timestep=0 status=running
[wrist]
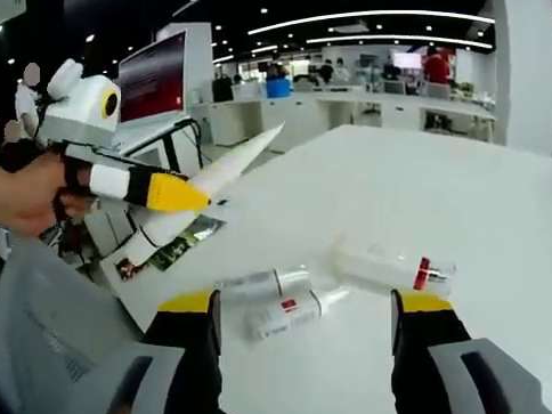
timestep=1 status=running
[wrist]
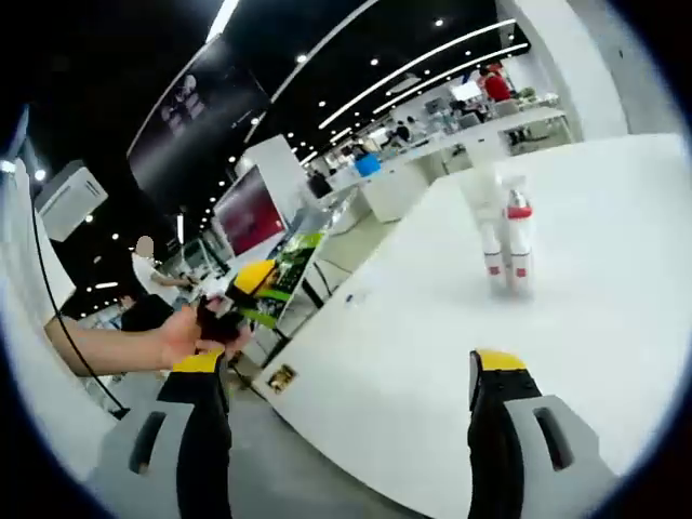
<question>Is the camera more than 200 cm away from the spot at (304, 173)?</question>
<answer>Yep.</answer>
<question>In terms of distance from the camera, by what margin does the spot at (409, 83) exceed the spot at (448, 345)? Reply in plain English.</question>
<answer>Roughly 397.4 cm.</answer>
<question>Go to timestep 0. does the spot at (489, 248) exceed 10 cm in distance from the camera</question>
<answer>Yep.</answer>
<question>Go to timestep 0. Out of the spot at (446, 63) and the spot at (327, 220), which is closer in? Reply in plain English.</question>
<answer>Looks like the spot at (327, 220).</answer>
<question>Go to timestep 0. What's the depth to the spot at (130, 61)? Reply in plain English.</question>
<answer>Depth: 57.1 cm.</answer>
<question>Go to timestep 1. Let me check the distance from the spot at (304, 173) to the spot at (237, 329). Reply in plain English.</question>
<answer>Around 477.1 cm.</answer>
